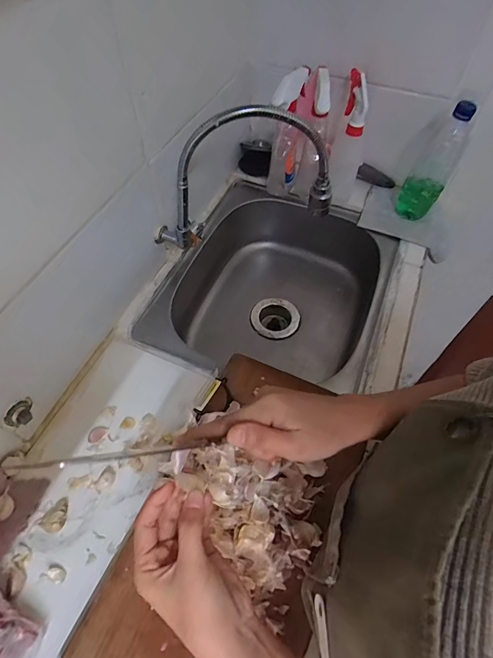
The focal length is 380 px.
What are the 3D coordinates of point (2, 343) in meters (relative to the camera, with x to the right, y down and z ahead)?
(-0.435, 0.026, 0.677)

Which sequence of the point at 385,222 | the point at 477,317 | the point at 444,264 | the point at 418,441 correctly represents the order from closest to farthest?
the point at 418,441 → the point at 385,222 → the point at 444,264 → the point at 477,317

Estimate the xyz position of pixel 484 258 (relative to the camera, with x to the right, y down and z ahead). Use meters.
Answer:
(0.562, -0.166, 0.891)

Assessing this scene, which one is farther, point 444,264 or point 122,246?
point 444,264

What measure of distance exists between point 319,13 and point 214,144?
35.3cm

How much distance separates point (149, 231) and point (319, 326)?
1.290ft

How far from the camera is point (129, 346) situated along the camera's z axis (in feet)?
2.079

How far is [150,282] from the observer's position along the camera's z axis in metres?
0.690

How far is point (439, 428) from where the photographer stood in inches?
11.50

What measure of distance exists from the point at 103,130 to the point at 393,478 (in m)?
0.576

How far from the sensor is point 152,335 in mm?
636

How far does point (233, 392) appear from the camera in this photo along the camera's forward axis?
1.821 ft

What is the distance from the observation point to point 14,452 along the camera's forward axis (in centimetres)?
51.8

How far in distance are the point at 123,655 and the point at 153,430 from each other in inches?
9.70

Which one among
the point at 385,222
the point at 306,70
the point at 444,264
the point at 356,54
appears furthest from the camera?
the point at 444,264

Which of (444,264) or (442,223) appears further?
(444,264)

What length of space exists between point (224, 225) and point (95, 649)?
755 millimetres

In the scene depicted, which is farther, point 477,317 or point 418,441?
point 477,317

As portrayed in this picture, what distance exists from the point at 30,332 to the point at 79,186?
0.281m

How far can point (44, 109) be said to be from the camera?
0.536 meters

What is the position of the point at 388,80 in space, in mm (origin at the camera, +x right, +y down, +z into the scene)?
(261, -457, 690)

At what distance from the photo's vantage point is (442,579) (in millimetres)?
199

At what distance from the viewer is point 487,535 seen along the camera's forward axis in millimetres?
220
